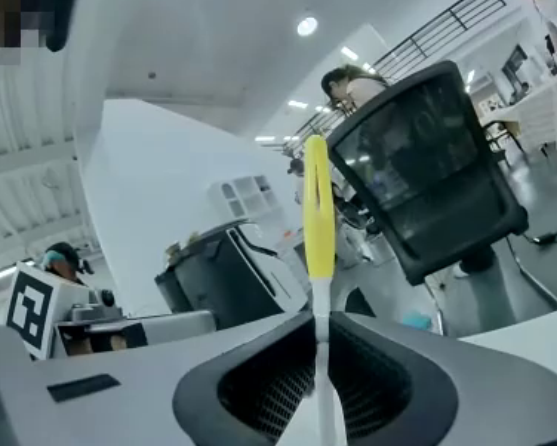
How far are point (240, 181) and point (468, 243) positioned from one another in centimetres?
313.7

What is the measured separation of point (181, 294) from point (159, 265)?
506 mm

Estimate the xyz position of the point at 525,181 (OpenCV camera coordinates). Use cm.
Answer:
(246.0, -37.1, 139.3)

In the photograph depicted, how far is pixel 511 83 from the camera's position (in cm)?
284.0

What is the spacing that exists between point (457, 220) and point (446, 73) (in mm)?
460

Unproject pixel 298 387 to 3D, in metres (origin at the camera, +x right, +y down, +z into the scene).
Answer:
(0.006, 0.076, 0.093)

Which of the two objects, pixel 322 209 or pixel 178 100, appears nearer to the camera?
pixel 322 209

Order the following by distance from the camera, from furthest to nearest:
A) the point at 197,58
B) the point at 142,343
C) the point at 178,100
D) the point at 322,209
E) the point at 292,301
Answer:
1. the point at 178,100
2. the point at 197,58
3. the point at 292,301
4. the point at 142,343
5. the point at 322,209

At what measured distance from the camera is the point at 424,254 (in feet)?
2.13

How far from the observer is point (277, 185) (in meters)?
3.94

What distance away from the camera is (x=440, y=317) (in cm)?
90.4

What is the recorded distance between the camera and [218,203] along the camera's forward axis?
10.096 ft

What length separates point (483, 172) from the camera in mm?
521

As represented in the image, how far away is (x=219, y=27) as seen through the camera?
3.88 metres

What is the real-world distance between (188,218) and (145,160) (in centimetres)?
91.5

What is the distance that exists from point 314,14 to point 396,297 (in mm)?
6131

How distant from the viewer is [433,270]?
0.63 metres

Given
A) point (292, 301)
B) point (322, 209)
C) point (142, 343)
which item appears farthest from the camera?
point (292, 301)

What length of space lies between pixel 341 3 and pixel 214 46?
127.81 inches

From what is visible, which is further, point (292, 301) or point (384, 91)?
point (292, 301)

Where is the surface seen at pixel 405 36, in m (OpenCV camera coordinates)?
(2.918, -4.636, 3.828)

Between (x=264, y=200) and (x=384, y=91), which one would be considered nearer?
(x=384, y=91)

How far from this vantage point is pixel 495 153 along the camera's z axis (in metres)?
0.48
